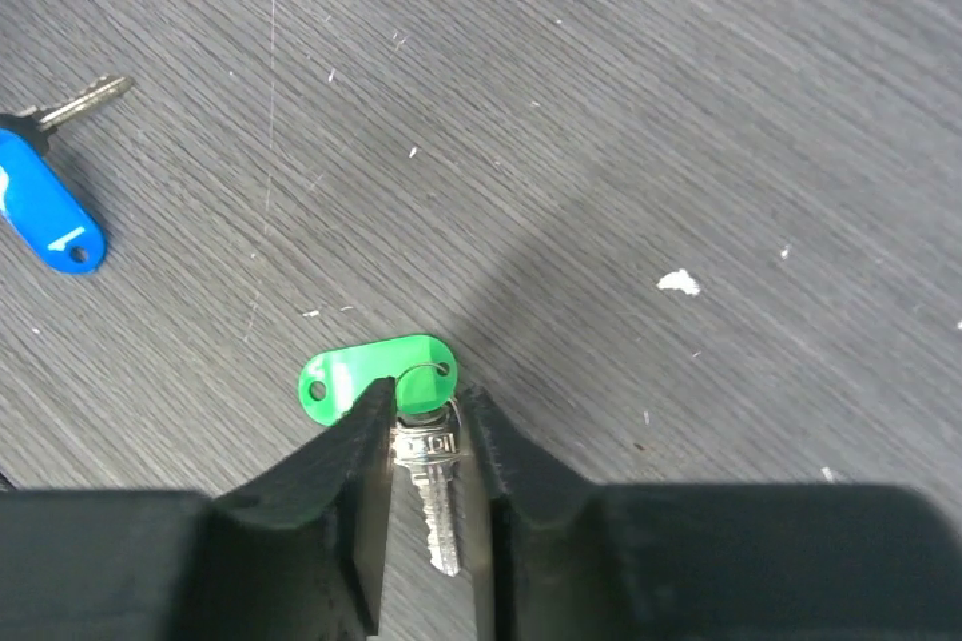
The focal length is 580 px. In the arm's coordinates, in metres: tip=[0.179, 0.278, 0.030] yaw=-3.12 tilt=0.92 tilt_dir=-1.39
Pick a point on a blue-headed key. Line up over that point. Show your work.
Blue-headed key: pixel (2, 139)
Spot straight below the gripper: (435, 394)
Gap right in the image ≈ -0.124 m
Gap up in the image ≈ 0.073 m
Image right, in the arm's axes = (cos(yaw), sin(yaw)) = (cos(-3.12), sin(-3.12)) = (-1.000, -0.022)
Image up, in the arm's axes = (-sin(yaw), cos(yaw)) = (0.022, -1.000)
Move = gap right * image right + gap up * image up = -0.124 * (-1.000, -0.022) + 0.073 * (0.022, -1.000) = (0.126, -0.070) m
New position = tip + move = (0.179, 0.278) + (0.126, -0.070) = (0.305, 0.208) m
Distance to move = sqrt(0.126^2 + (-0.070)^2) = 0.144 m
Lined up before the move (within 0.02 m)? 0.144 >= 0.02, so no
